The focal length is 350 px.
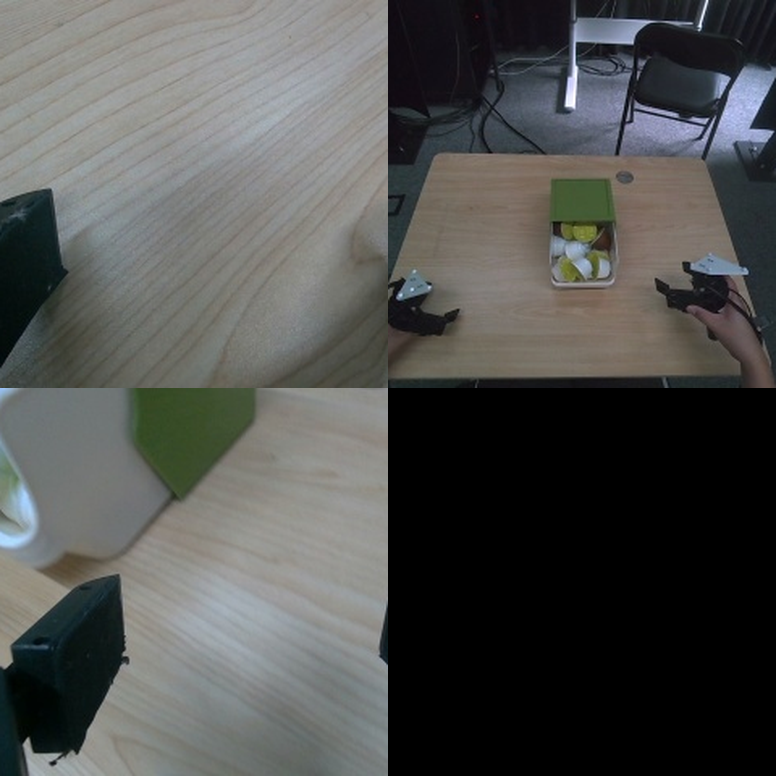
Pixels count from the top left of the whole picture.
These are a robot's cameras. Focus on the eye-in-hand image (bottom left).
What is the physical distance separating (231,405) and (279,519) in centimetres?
10.0

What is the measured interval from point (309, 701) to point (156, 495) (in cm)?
15.4

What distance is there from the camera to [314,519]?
0.748 feet

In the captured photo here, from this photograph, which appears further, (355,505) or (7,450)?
(355,505)

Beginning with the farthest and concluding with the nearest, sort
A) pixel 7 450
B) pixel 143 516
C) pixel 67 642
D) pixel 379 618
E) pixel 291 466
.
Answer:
pixel 291 466, pixel 143 516, pixel 379 618, pixel 7 450, pixel 67 642

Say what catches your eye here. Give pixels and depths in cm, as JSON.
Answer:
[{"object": "white box", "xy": [78, 477], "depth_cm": 17.0}, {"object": "green lid", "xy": [189, 429], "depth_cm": 22.9}]

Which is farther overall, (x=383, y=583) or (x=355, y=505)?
(x=355, y=505)

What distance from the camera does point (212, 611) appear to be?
19.7 cm

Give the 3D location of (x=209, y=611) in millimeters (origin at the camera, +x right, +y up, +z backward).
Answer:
(9, -17, -197)

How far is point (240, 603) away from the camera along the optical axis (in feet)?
0.65

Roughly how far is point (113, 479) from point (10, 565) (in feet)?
0.33

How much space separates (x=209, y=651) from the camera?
183mm

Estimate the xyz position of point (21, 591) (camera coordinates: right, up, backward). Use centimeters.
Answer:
(-10.6, -0.5, -22.3)

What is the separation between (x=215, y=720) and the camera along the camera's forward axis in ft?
0.54

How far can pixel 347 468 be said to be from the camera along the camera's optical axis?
0.836 ft

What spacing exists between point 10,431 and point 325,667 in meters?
0.17

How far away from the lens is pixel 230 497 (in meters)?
0.25

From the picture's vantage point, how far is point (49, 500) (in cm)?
16.1
